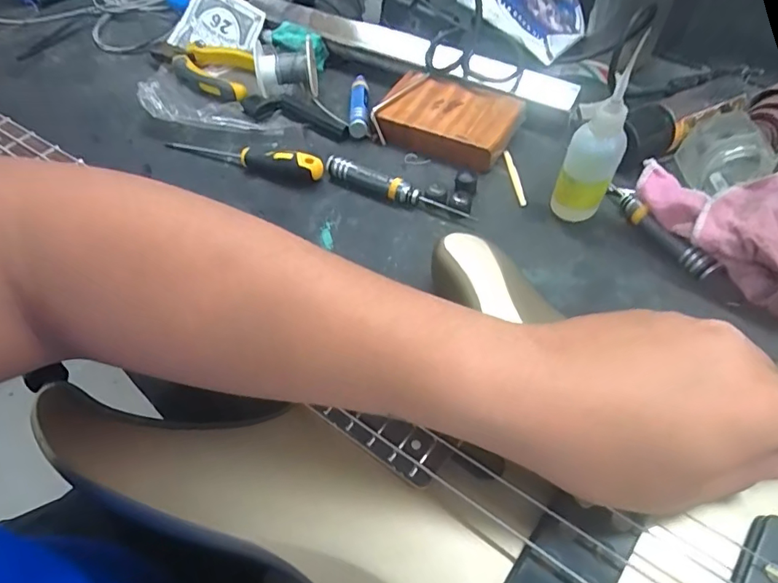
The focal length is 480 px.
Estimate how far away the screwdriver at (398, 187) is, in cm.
41.0
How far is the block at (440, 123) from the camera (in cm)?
44.5
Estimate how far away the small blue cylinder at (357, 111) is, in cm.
47.8
